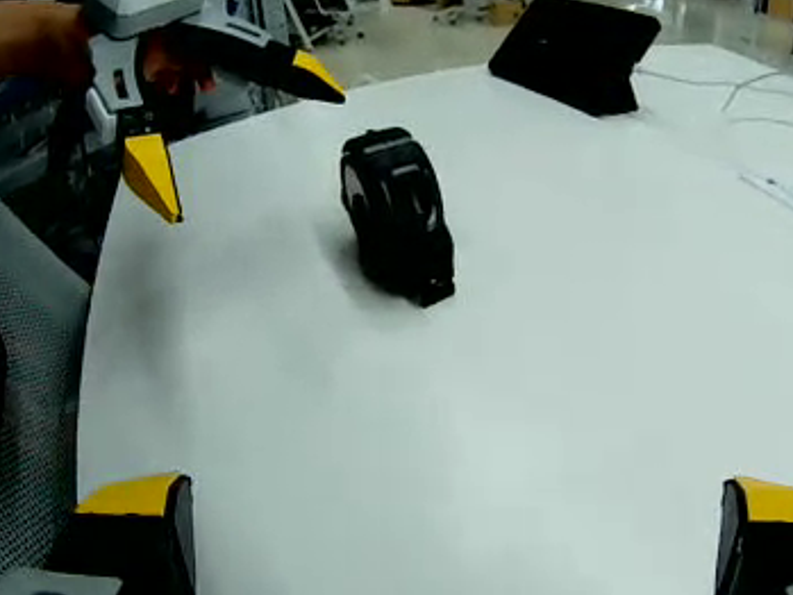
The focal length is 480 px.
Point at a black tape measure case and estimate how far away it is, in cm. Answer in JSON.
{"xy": [389, 180], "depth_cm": 27.1}
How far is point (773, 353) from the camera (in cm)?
23.9
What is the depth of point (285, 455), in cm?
20.6
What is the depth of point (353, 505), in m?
0.186
